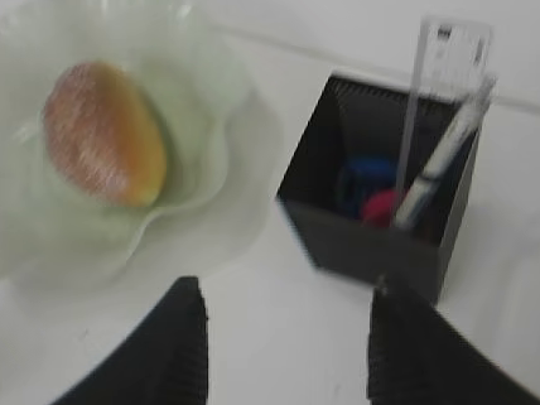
Along the optical axis, what's the offset from the spot at pixel 447,371 to the spot at pixel 366,304, in millimetres? -> 261 mm
Along the optical axis, what's the offset from the spot at pixel 206,178 to the spot at pixel 3,145, in millimetres? -> 61 mm
Along the optical axis, what's the offset from the spot at pixel 439,24 to the spot at pixel 252,403, in millimetres? -> 96 mm
Guess how far the spot at pixel 469,211 is from the lens. Give it in millimetres. -> 353 mm
Distance from the spot at pixel 447,371 to the spot at pixel 366,304, in millimetres? -> 265 mm
